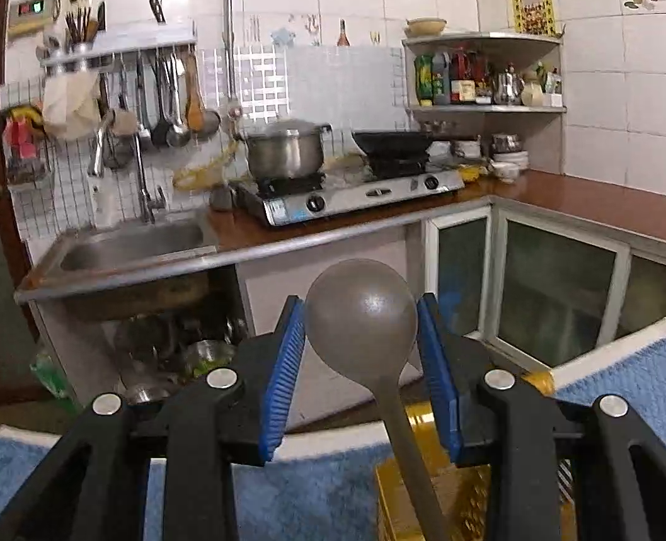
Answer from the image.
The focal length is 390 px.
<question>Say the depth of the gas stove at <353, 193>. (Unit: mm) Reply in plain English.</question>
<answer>Roughly 1143 millimetres from the viewpoint.</answer>
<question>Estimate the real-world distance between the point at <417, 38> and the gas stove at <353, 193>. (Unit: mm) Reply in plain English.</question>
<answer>It comes to 923 millimetres.</answer>
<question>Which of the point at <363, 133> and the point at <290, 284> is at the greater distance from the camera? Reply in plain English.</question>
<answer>I'd go with the point at <363, 133>.</answer>
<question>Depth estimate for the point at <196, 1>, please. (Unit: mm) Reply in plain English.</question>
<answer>Its depth is about 1145 millimetres.</answer>
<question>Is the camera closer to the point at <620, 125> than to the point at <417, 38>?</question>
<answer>Yes.</answer>
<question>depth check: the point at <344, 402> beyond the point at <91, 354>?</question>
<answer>Yes.</answer>
